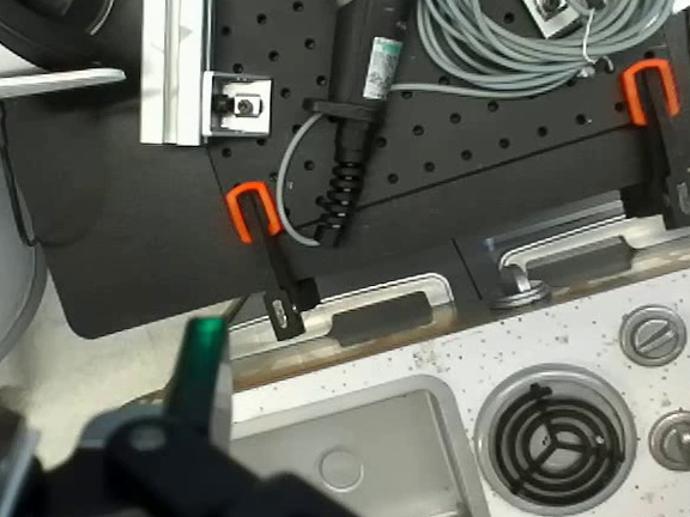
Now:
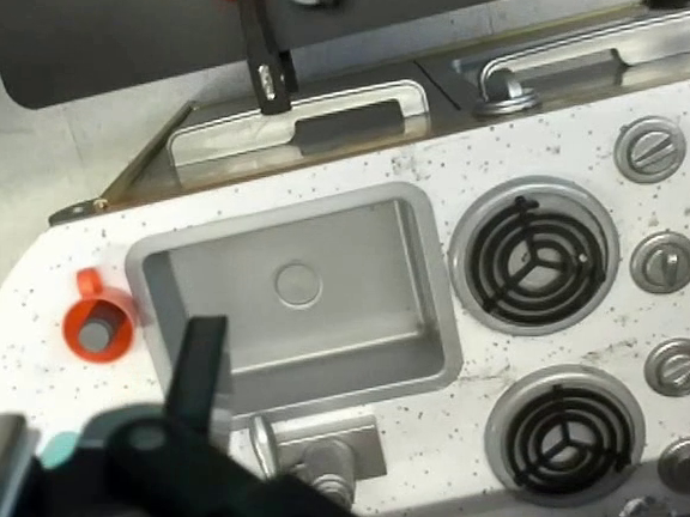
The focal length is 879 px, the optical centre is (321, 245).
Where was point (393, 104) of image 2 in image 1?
[420, 296]
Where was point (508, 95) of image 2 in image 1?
[517, 289]
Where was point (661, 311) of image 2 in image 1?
[686, 487]
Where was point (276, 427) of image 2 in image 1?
out of view
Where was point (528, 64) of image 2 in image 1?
[544, 252]
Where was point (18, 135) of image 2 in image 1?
hidden
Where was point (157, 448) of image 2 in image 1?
on the gripper
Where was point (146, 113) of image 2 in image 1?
hidden
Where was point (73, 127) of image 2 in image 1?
hidden
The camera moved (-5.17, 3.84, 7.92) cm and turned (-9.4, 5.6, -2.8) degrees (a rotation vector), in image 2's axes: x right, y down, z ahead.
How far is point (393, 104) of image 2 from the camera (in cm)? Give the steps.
Match in image 1: (420, 296)
Lens distortion: small
With the camera's turn undone = (420, 296) rotated by (9.4, -5.6, 2.8) degrees = (335, 154)
Shift in x = 335 - 393 = -58 px
Pixels from centre = 335 - 321 = 14 px
Depth = (focal length * move right - pixels from centre * move ahead) / shift = (879 * (-5.17) - 14 * 7.92) / (-58) = (-4544.43 - 110.88) / (-58) = -4655.31 / (-58) = 80.3 cm
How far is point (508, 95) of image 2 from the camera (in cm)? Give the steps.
Match in image 1: (517, 289)
Lens distortion: small
With the camera's turn undone = (517, 289) rotated by (9.4, -5.6, 2.8) degrees = (430, 152)
Shift in x = 430 - 508 = -78 px
Pixels from centre = 430 - 321 = 109 px
Depth = (focal length * move right - pixels from centre * move ahead) / shift = (879 * (-5.17) - 109 * 7.92) / (-78) = (-4544.43 - 863.28) / (-78) = -5407.71 / (-78) = 69.3 cm
